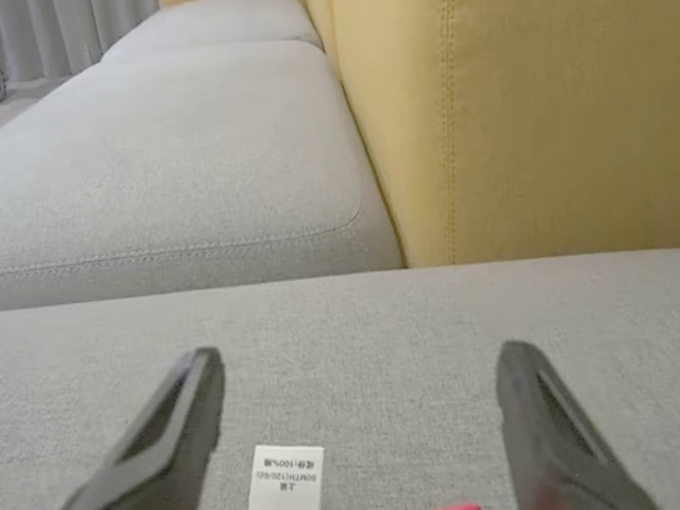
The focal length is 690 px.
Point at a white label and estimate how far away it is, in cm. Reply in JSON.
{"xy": [285, 488], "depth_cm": 24.6}
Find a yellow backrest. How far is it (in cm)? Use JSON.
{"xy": [571, 7], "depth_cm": 48.7}
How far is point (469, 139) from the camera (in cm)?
54.1
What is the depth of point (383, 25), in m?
0.675
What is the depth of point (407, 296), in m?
0.415
